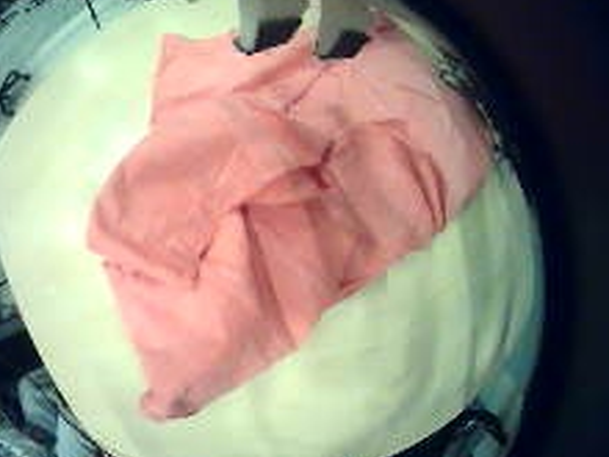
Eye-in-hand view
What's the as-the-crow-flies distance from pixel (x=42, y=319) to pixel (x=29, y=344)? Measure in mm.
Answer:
Just about 1704 mm.
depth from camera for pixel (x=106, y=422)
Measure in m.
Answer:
0.120 m, roughly.
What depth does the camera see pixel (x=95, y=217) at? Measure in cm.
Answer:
7.5 cm, roughly.
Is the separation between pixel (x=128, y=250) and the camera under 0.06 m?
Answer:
no
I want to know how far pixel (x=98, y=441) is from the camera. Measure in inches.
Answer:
It's about 4.1 in away.
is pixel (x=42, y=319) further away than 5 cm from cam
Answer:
yes
